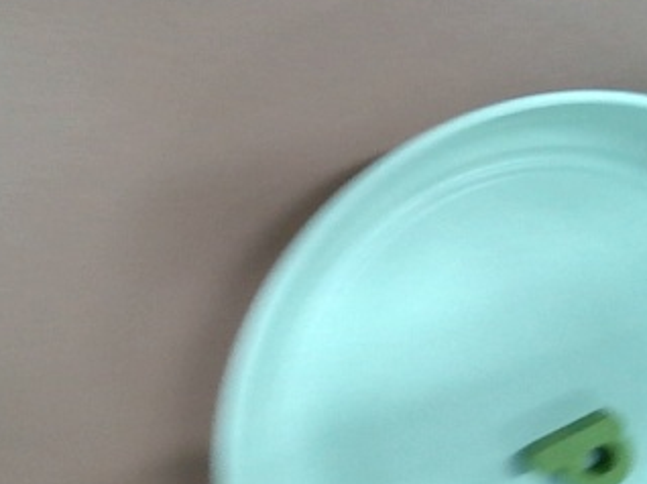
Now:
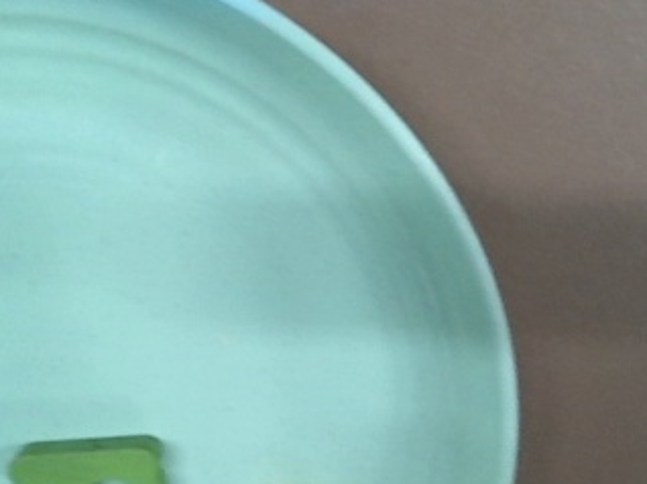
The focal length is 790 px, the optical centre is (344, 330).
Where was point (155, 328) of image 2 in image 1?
[591, 333]
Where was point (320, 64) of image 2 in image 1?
out of view
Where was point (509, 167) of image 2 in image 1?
out of view
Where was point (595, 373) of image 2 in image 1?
out of view
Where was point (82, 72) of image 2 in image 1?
[512, 185]
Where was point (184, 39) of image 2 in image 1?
[581, 138]
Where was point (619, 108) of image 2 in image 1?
out of view
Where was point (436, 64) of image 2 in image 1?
out of view
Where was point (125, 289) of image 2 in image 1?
[566, 315]
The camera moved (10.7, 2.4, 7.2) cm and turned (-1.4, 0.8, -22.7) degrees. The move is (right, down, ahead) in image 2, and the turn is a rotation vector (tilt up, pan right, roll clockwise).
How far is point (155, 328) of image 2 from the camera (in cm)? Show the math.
Same point in image 1: (591, 333)
Lens distortion: small
With the camera's turn undone = (591, 333) rotated by (1.4, -0.8, 22.7) degrees = (563, 407)
Disparity in x = 563 - 155 = 408 px
Pixels from centre = 563 - 344 = 219 px
Depth = (focal length * move right - pixels from centre * move ahead) / disparity = (790 * 10.7 - 219 * 7.2) / 408 = (8453 - 1576.8) / 408 = 6876.2 / 408 = 16.9 cm
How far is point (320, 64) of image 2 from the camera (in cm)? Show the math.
Same point in image 1: out of view, so can't triangulate
Depth: about 13.5 cm
